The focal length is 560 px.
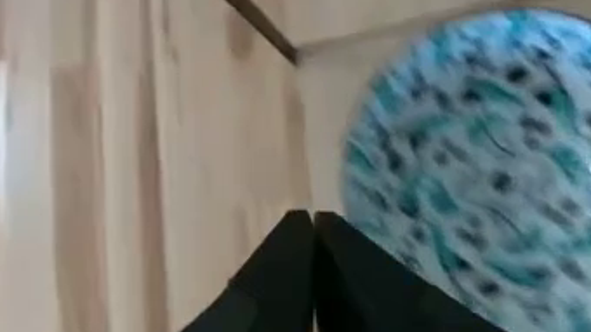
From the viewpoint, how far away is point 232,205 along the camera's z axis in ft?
1.117

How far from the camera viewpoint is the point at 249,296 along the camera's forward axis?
0.231 ft

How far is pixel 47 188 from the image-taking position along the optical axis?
15.28 inches

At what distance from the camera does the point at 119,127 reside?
374 mm

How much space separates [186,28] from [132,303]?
0.180 meters

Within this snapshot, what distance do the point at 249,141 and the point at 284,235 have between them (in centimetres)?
25.1

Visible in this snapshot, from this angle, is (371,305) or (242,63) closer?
(371,305)

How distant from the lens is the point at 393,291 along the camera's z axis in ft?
0.242

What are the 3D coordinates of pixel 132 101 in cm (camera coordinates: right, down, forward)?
(-10.9, -4.3, 37.2)

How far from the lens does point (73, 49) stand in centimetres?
39.3

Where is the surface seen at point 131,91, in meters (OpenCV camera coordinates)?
(-0.111, -0.050, 0.373)

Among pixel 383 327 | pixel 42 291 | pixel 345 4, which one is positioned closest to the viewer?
pixel 383 327

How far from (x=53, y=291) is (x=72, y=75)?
150 mm

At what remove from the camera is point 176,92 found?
0.362 metres

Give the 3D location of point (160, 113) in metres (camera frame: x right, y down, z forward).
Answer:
(-0.088, -0.034, 0.364)

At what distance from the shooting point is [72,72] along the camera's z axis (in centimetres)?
39.2

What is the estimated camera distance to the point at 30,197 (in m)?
0.393

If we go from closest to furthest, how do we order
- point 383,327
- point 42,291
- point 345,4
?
point 383,327, point 345,4, point 42,291

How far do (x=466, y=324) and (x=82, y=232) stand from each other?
350mm

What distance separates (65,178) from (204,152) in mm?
109

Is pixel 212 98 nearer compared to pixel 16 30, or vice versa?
pixel 212 98

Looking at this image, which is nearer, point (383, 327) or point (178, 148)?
point (383, 327)

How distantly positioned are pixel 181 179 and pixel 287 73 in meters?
0.094
